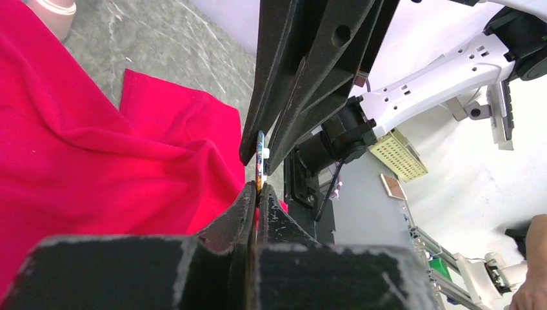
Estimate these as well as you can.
From the look of it, the surface at column 424, row 124 is 1082 mm from the camera.
Looking at the surface at column 102, row 89 and the surface at column 14, row 209, what sits nearer the lens is the surface at column 14, row 209.
Relative to the camera, the surface at column 234, row 173 sits at a depth of 382 mm.
In this image, the depth of the surface at column 38, row 210 is roughly 201 mm.
The distance of the surface at column 424, row 124 from the surface at column 234, row 173 is about 963 mm.
Straight-line distance, the surface at column 14, row 209 to the surface at column 433, row 98: 480 mm.
Measured point to point, the surface at column 38, row 210 and the surface at column 102, row 89 are 152 mm apart.
